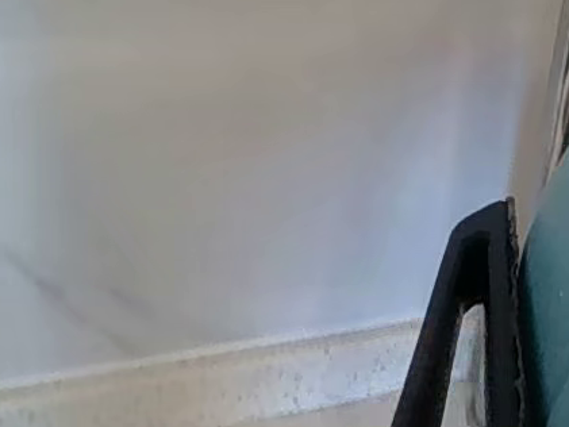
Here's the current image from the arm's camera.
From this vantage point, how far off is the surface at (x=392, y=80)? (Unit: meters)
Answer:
Roughly 0.440 metres.
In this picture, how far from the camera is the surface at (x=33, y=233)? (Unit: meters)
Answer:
Roughly 0.433 metres.
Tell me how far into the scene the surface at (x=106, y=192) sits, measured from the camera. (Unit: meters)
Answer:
Roughly 0.432 metres.
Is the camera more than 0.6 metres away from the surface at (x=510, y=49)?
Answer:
No.
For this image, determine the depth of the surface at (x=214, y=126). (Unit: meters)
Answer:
Roughly 0.431 metres.
